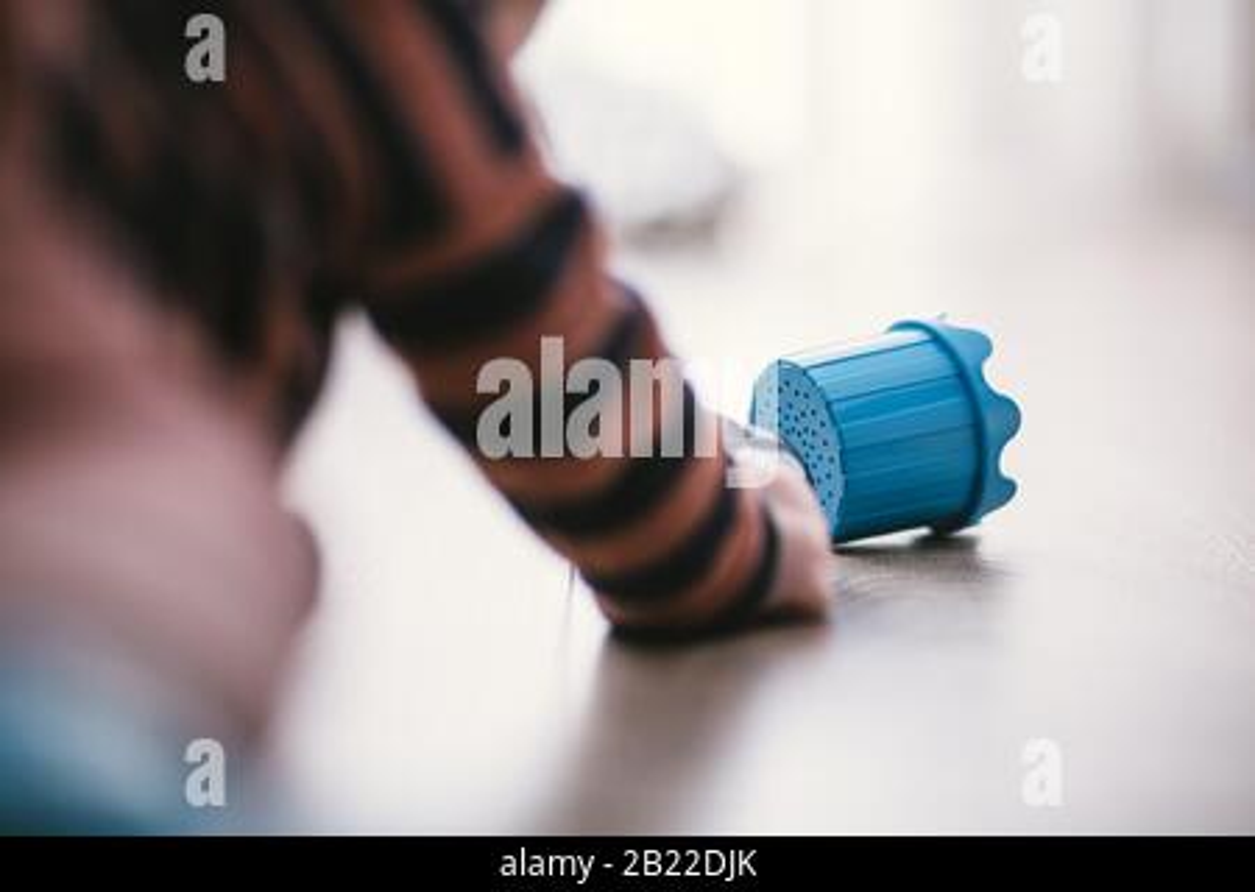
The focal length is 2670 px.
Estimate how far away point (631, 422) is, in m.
0.750
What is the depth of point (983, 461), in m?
0.909
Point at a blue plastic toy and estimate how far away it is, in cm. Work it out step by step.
Location: (893, 427)
Opposite edges: (754, 397), (999, 452)
Size in pixels = √((999 - 754)² + (452 - 397)²) = 251 px
Real size ≈ 8.5 cm
Distance = focal length · real size / size in pixels = 2670 · 8.5 / 251 = 90.4 cm
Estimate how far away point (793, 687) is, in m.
0.796
